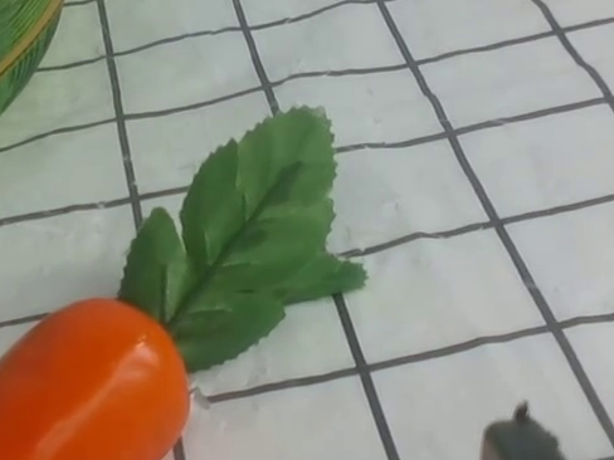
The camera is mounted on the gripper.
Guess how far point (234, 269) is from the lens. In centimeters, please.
Roughly 26.2 centimeters.
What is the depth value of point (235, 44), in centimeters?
Roughly 37.7 centimeters.
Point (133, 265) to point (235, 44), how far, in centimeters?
Roughly 13.3 centimeters.
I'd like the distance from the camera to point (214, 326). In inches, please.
Roughly 10.4 inches.
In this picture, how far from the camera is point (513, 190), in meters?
Roughly 0.316 meters.
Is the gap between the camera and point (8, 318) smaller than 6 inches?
No.
